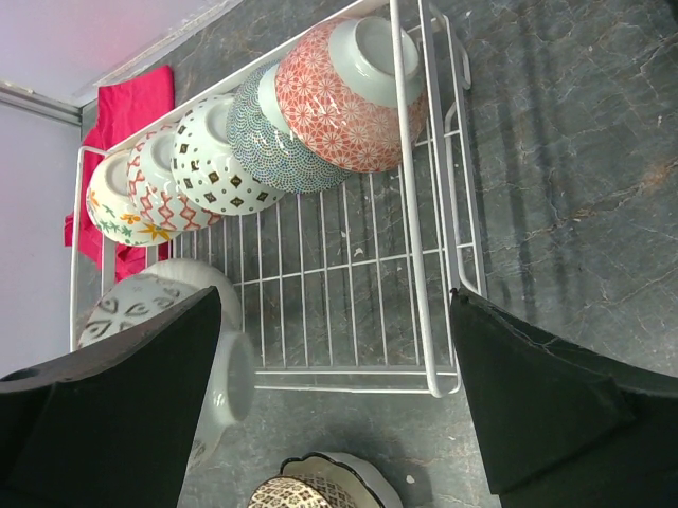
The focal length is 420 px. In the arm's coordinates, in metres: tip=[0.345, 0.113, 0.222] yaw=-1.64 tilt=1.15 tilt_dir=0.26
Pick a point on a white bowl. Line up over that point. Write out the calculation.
White bowl: pixel (208, 174)
Spot straight below the gripper: (415, 306)
Gap right in the picture ≈ -0.188 m
Gap up in the picture ≈ 0.113 m
Picture right, in the arm's axes = (cos(yaw), sin(yaw)) = (cos(-1.64), sin(-1.64)) = (-0.069, -0.998)
Picture up, in the arm's axes = (-sin(yaw), cos(yaw)) = (0.998, -0.069)
Move = gap right * picture right + gap up * picture up = -0.188 * (-0.069, -0.998) + 0.113 * (0.998, -0.069) = (0.126, 0.180) m
New position = tip + move = (0.345, 0.113) + (0.126, 0.180) = (0.471, 0.293) m
Length of the move = sqrt(0.126^2 + 0.180^2) = 0.220 m
Lined up before moving (within 0.02 m)? 0.220 >= 0.02, so no
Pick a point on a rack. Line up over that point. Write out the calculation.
Rack: pixel (344, 288)
Spot straight below the gripper: (415, 306)
Gap right in the picture ≈ -0.141 m
Gap up in the picture ≈ 0.024 m
Picture right, in the arm's axes = (cos(yaw), sin(yaw)) = (cos(-1.64), sin(-1.64)) = (-0.069, -0.998)
Picture up, in the arm's axes = (-sin(yaw), cos(yaw)) = (0.998, -0.069)
Move = gap right * picture right + gap up * picture up = -0.141 * (-0.069, -0.998) + 0.024 * (0.998, -0.069) = (0.034, 0.139) m
New position = tip + move = (0.345, 0.113) + (0.034, 0.139) = (0.379, 0.252) m
Length of the move = sqrt(0.034^2 + 0.139^2) = 0.143 m
Lined up before moving (within 0.02 m)? 0.143 >= 0.02, so no
